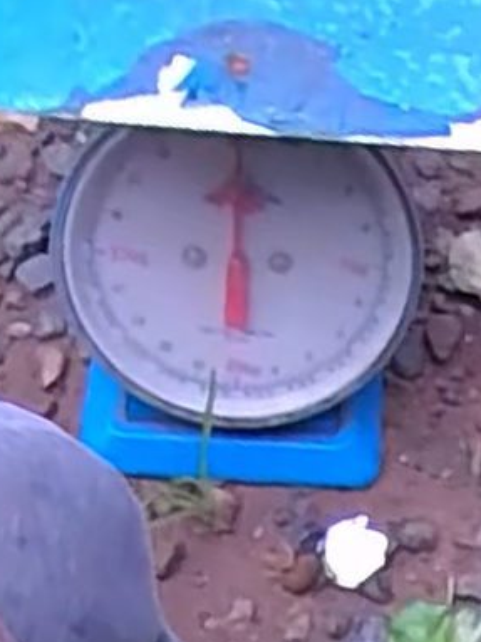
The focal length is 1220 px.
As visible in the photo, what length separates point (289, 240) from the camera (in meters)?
0.733

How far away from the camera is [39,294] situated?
0.891 meters

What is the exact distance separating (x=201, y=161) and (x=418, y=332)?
0.216 metres

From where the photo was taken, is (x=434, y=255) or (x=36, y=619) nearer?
(x=36, y=619)

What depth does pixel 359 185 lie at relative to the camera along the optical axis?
0.726 metres

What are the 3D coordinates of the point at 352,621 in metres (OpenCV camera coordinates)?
(0.069, 0.185, 0.734)

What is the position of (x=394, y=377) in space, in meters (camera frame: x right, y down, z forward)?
(0.107, 0.039, 0.839)

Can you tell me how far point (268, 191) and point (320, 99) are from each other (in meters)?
0.139

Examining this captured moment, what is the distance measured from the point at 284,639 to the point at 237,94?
12.99 inches

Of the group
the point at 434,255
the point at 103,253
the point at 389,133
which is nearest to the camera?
the point at 389,133

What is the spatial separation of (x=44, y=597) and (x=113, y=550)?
0.122ft

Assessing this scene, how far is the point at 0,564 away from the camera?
1.065 feet

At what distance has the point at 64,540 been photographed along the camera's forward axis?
339mm

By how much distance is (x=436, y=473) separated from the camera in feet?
2.609

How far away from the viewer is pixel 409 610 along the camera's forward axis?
2.398ft

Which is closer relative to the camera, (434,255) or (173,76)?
(173,76)

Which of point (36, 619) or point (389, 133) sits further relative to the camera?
point (389, 133)

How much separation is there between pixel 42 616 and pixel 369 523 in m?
0.464

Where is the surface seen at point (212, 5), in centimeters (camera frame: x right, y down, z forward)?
(-1.3, -15.8, 64.5)

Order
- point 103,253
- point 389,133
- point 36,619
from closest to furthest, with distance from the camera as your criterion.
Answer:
point 36,619 → point 389,133 → point 103,253

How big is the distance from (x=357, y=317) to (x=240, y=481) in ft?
0.445

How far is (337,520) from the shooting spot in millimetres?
770

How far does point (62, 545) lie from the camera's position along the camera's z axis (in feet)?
1.108
